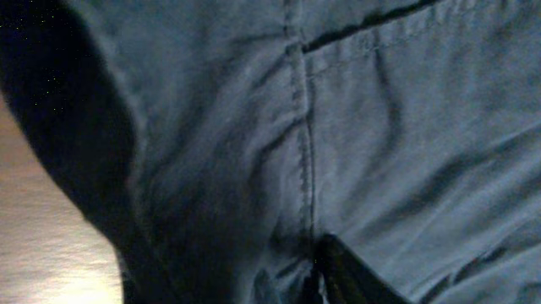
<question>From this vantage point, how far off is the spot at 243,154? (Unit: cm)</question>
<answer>9.6 cm</answer>
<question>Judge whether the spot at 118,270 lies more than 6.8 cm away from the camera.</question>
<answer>Yep</answer>
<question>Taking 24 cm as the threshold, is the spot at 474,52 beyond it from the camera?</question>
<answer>Nope</answer>
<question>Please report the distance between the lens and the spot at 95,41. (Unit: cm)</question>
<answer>7.1 cm</answer>
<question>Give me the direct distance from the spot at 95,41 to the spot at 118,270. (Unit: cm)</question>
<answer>7.2 cm</answer>
